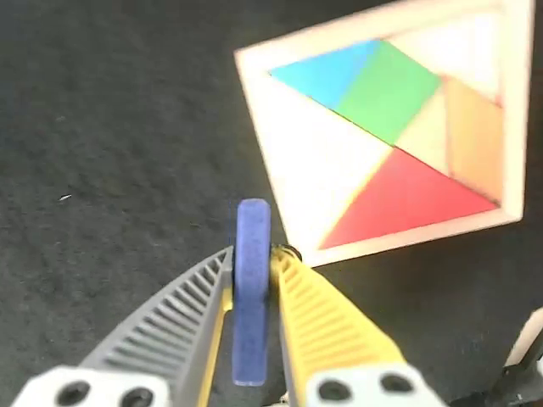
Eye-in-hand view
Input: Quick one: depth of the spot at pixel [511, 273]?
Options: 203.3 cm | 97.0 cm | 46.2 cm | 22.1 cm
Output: 22.1 cm
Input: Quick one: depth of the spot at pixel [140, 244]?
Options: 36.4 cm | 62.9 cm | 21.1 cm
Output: 21.1 cm
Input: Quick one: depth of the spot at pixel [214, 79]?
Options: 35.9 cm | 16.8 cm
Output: 16.8 cm
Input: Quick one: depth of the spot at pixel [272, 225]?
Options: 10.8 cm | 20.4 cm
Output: 20.4 cm
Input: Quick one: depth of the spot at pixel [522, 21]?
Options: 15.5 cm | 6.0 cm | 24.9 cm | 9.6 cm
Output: 15.5 cm
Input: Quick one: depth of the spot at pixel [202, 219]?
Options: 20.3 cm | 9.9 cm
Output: 20.3 cm
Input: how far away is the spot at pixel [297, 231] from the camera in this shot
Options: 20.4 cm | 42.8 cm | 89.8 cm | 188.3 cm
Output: 20.4 cm
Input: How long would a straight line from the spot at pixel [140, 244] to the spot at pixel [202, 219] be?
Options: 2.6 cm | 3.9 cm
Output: 3.9 cm
